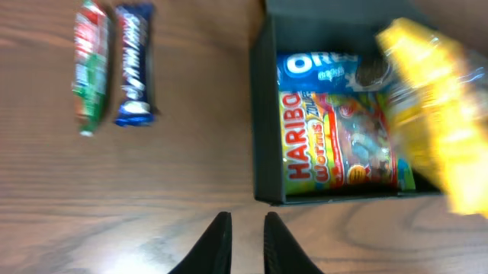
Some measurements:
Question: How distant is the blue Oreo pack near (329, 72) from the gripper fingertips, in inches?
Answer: 8.9 in.

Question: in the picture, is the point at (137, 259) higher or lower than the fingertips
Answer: Lower.

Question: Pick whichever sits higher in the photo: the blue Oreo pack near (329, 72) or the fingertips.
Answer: The blue Oreo pack near (329, 72).

